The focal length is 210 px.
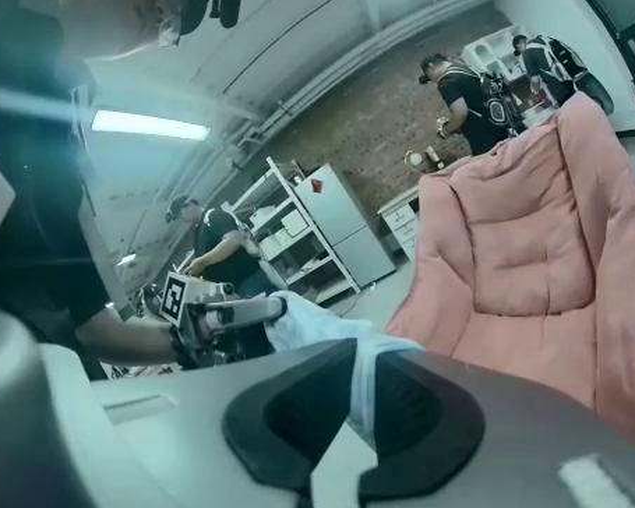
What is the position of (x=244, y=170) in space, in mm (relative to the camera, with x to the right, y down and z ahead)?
(-1245, -1349, 3351)

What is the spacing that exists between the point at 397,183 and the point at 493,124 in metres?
1.599

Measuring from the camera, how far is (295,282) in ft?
10.243

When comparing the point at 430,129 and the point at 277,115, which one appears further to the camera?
the point at 277,115

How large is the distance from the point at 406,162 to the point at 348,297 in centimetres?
185.6

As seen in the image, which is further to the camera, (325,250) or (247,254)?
(325,250)

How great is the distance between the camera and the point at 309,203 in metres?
2.443

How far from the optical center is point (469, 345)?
0.430 metres

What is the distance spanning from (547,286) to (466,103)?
4.366ft

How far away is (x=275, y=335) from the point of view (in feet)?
0.824

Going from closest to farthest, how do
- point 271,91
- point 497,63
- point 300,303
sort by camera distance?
point 300,303 → point 497,63 → point 271,91

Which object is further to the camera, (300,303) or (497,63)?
(497,63)

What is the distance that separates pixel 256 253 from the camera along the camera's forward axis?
172.2cm

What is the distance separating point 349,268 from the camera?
8.289ft

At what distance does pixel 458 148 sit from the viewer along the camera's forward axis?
2.063 metres

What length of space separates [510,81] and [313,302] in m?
3.823

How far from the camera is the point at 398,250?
8.943 ft

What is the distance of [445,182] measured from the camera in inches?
24.69

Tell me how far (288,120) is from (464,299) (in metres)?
3.039

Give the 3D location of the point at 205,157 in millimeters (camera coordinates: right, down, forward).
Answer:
(-1616, -1308, 2707)

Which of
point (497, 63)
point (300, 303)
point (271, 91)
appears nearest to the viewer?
point (300, 303)

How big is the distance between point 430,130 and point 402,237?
1.473 meters

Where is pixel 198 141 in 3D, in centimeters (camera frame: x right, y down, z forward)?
(-166.3, -145.5, 252.8)
